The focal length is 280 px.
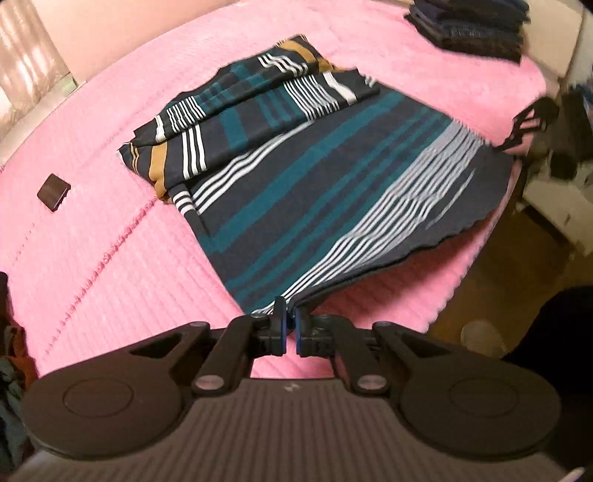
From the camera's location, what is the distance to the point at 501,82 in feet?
1.475

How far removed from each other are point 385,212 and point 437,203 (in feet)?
0.238

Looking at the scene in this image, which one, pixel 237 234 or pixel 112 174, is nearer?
pixel 237 234

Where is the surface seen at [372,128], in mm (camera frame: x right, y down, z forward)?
(115, -186, 388)

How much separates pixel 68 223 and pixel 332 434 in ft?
2.070

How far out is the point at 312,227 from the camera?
326 millimetres

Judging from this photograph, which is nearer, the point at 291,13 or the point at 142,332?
the point at 142,332

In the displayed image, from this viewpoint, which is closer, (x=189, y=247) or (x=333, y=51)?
(x=189, y=247)

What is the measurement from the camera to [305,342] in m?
0.099

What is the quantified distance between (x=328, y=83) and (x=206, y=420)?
523 mm

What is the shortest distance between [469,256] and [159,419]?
343mm

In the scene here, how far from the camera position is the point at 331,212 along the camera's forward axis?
33.3 centimetres

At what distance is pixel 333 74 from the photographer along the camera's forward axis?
45.5 centimetres

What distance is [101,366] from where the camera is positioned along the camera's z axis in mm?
60

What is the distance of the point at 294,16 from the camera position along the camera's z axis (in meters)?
0.717

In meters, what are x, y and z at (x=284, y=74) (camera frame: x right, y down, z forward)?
(-0.025, -0.324, 0.443)

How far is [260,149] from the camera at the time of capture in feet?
1.289
